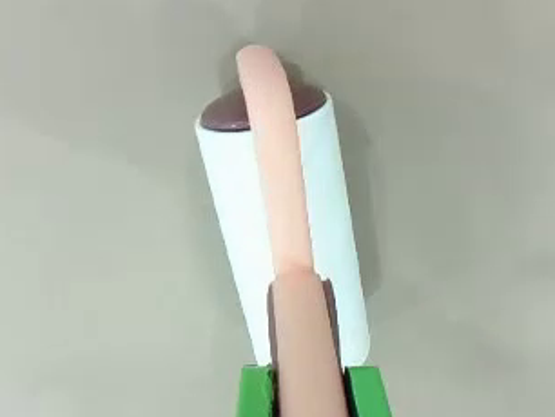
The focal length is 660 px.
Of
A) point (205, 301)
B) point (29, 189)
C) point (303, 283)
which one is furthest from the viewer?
point (205, 301)

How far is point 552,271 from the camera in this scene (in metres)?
0.261

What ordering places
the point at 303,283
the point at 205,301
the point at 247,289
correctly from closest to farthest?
1. the point at 303,283
2. the point at 247,289
3. the point at 205,301

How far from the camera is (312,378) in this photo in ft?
0.478

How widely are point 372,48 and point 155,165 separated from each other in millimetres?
92

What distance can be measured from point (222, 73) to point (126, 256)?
8.7 centimetres

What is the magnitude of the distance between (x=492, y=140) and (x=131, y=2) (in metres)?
0.141

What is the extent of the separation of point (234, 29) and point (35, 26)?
0.074m

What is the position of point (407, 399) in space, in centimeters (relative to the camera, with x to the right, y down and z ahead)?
(6.0, 9.0, 29.6)

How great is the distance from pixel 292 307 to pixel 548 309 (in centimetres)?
15.3

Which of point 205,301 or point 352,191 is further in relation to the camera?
point 205,301

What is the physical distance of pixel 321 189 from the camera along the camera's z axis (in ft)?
0.692

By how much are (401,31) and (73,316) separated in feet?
0.602

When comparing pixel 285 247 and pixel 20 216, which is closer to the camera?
pixel 285 247

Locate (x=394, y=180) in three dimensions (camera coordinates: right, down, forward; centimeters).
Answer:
(4.4, -1.1, 24.6)

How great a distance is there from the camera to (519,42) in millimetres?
219

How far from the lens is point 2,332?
28.9 centimetres

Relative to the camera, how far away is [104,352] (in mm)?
291

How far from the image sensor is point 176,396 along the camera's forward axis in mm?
300

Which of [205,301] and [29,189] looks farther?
[205,301]

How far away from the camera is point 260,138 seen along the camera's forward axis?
0.189 metres

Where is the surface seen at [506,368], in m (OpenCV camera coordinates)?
(0.106, 0.074, 0.286)

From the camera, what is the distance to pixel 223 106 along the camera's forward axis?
0.221 meters
